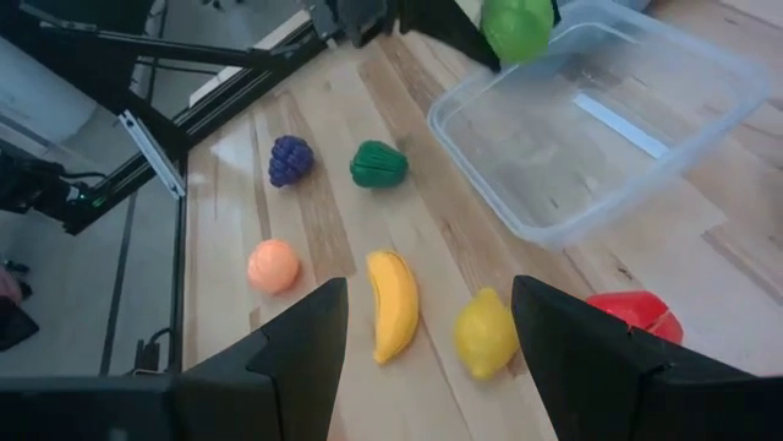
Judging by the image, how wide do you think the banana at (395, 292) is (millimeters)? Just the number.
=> 33
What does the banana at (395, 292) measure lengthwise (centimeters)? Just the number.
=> 8
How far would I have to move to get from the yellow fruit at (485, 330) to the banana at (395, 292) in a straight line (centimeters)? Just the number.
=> 8
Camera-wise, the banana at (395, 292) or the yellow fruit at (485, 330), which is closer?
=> yellow fruit
